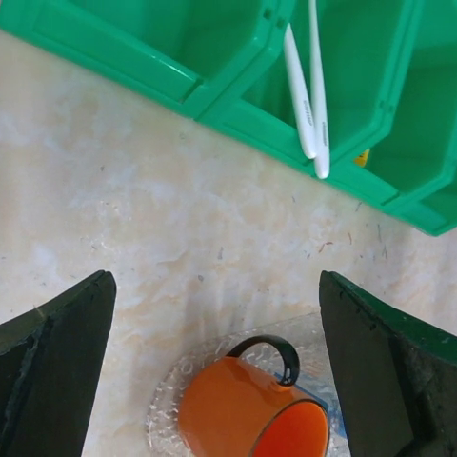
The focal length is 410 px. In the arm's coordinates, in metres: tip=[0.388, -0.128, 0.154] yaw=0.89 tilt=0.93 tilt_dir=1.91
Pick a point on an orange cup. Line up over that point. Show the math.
Orange cup: at (246, 416)
Spot straight below the gripper: (88, 236)
Error right in the picture ≈ 0.081 m
Error up in the picture ≈ -0.121 m
Picture right, in the arm's axes = (cos(yaw), sin(yaw)) = (cos(0.89), sin(0.89)) = (0.629, 0.777)
Picture up, in the arm's axes = (-sin(yaw), cos(yaw)) = (-0.777, 0.629)
Move = error right * picture right + error up * picture up = 0.081 * (0.629, 0.777) + (-0.121) * (-0.777, 0.629) = (0.145, -0.013) m
Target = tip + move = (0.388, -0.128) + (0.145, -0.013) = (0.533, -0.141) m
Distance to move = sqrt(0.145^2 + (-0.013)^2) = 0.146 m
Lined up already (within 0.02 m)? 0.146 >= 0.02, so no
